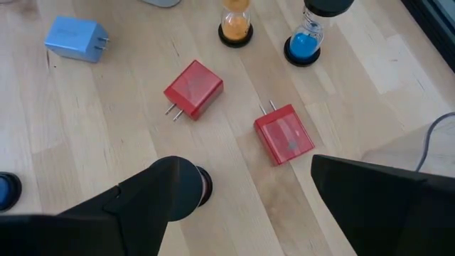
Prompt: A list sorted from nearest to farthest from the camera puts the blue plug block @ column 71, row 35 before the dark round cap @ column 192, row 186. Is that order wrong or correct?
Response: wrong

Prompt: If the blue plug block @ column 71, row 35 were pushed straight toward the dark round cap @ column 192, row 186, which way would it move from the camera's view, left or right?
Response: right

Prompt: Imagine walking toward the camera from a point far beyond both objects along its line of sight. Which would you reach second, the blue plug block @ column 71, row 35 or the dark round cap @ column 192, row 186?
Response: the dark round cap

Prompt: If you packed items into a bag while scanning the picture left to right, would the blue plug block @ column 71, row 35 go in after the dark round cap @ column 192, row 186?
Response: no

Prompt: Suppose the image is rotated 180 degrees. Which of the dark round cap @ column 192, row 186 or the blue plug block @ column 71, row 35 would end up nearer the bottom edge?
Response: the blue plug block

